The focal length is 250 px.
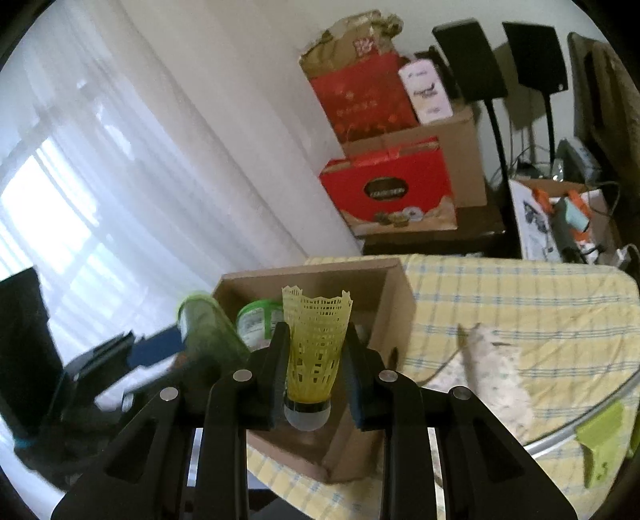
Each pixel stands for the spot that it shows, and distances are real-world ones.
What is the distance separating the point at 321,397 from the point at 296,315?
0.151 feet

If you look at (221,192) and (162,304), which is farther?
(162,304)

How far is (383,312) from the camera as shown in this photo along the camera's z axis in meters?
0.23

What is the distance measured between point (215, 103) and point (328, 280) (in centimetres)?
34.9

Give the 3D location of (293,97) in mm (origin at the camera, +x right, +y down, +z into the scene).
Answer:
(-51, -419, 509)

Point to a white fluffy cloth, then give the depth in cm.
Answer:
[496, 372], 16.7 cm

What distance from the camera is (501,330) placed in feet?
0.73

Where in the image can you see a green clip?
(600,436)

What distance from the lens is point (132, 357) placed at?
120 millimetres

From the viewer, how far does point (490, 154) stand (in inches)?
28.70

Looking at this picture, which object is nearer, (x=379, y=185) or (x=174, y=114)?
(x=174, y=114)

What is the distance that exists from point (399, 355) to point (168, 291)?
17.76 inches

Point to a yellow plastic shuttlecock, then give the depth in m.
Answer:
[316, 340], 0.100 m

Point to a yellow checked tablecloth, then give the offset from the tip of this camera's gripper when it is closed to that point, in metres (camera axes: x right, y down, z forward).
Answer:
(500, 304), offset (0.234, 0.013, 0.114)

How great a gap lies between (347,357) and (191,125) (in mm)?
386

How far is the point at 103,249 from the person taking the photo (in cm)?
33.3

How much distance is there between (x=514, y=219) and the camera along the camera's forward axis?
1.468 feet

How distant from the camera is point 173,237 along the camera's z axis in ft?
1.37

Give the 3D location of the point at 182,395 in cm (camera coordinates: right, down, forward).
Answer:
(-4.3, 4.3, 6.5)

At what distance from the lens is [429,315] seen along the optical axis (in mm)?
295

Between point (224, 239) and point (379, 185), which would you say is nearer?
point (224, 239)
